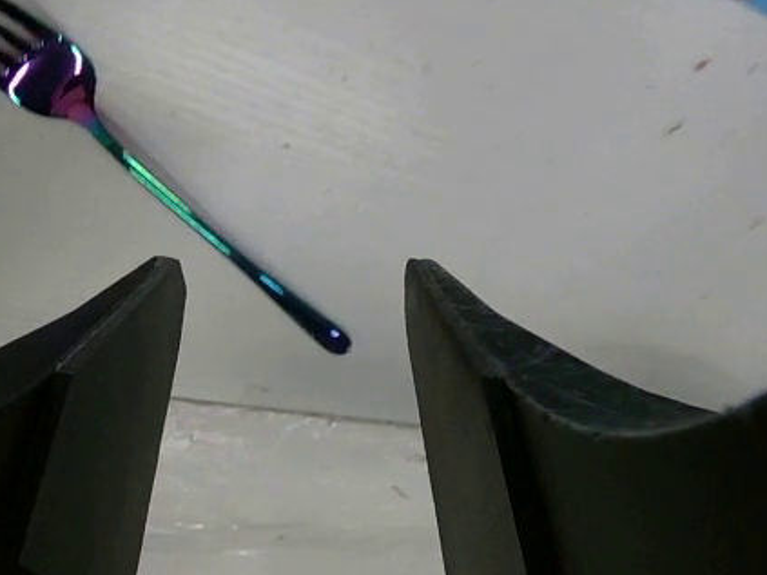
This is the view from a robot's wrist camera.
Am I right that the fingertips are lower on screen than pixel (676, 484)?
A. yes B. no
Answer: B
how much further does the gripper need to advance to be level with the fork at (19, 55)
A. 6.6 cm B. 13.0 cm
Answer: A
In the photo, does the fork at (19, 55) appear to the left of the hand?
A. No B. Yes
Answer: B
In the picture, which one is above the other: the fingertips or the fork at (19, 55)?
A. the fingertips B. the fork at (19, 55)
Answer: B
